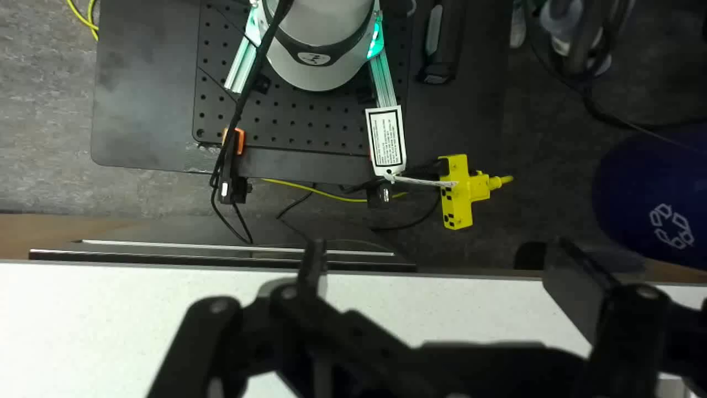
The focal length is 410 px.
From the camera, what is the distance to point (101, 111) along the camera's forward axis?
57.0cm

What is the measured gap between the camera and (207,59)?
0.571 metres

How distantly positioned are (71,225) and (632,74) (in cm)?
194.9

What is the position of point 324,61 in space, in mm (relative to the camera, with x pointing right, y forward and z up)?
(-35, 462, 159)

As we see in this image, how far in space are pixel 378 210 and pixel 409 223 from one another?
0.120 m

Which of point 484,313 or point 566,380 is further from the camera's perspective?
point 484,313

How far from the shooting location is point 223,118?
1.896 feet

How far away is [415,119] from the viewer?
60.5 cm

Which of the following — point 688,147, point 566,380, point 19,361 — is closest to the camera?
point 566,380

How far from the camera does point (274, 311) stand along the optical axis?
11.1cm

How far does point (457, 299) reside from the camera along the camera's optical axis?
0.602 meters

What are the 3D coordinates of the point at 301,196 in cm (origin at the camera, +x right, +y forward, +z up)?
(-19.0, 143.3, 1.3)

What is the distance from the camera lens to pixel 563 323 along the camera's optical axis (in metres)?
0.624

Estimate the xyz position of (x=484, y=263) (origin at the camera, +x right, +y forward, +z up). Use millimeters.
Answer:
(477, 1492, -235)

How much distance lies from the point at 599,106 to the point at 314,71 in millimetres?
1380

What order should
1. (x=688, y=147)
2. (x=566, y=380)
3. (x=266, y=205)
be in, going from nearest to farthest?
(x=566, y=380), (x=688, y=147), (x=266, y=205)

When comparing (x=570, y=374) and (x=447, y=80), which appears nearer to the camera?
(x=570, y=374)

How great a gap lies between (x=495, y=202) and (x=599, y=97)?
1.780ft

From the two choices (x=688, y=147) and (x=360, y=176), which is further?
(x=688, y=147)

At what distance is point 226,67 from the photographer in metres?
0.573

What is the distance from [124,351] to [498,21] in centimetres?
71.8

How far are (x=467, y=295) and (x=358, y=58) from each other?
371mm

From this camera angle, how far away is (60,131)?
4.384 ft
